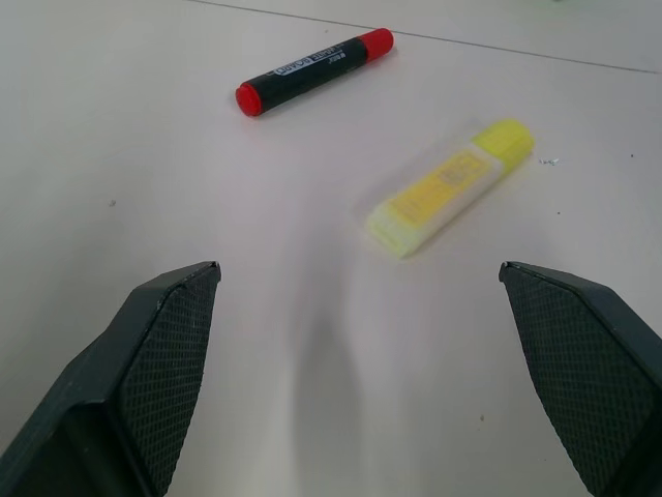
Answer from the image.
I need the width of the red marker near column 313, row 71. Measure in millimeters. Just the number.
17
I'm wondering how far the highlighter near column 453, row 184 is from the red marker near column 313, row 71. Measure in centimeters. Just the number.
10.6
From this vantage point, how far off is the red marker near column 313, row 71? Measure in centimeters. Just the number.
23.2
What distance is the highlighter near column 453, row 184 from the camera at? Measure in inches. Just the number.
7.5
